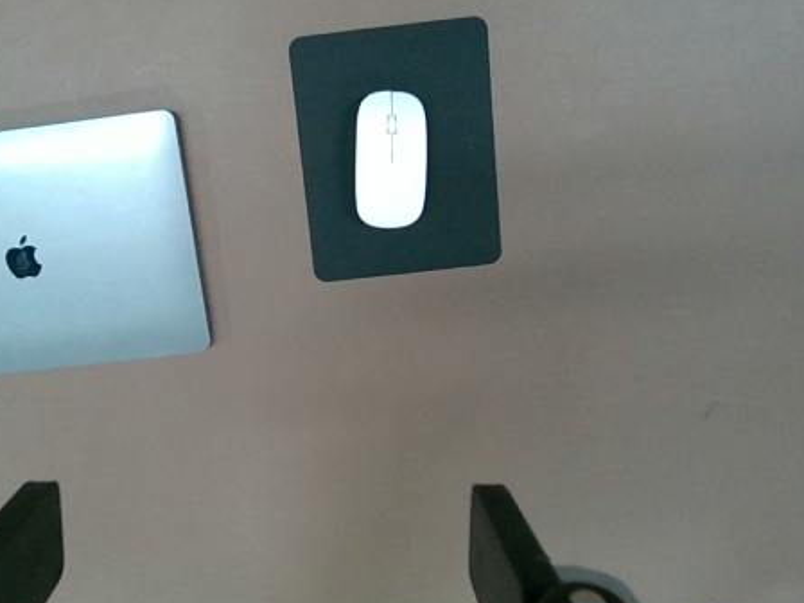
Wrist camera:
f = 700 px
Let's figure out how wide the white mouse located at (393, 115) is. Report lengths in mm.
57
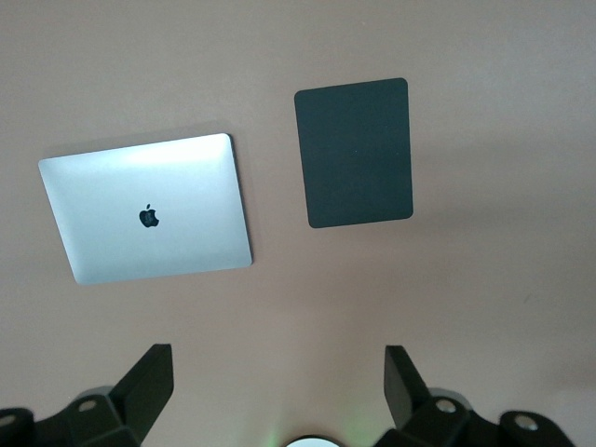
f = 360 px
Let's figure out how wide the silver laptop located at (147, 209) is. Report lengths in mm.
210
